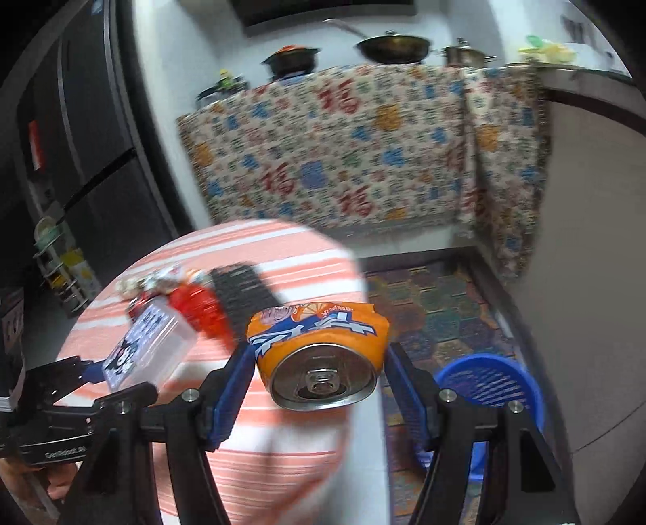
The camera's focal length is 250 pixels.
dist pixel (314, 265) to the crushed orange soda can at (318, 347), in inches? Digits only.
10.5
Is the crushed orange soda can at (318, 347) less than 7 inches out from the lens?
Yes.
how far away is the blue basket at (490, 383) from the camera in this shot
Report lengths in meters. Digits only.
0.404
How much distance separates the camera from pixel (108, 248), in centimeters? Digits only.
88.6
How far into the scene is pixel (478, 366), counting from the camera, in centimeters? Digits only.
40.4
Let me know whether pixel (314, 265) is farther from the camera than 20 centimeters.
Yes.
